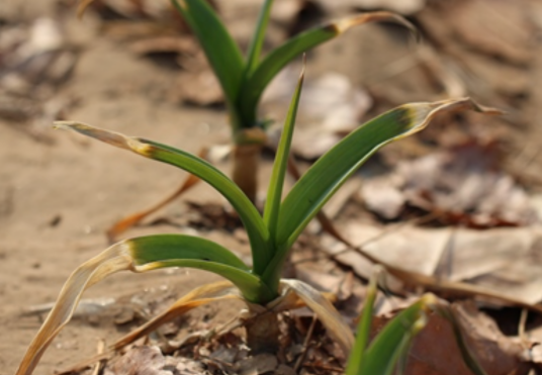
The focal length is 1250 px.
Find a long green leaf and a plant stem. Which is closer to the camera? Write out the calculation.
Long green leaf: at (346, 167), depth ≈ 57.9 cm
Plant stem: at (247, 168), depth ≈ 71.5 cm
Compare the depths: 57.9 < 71.5
Closer: long green leaf
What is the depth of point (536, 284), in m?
0.68
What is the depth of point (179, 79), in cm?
90.7
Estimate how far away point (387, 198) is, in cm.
77.6
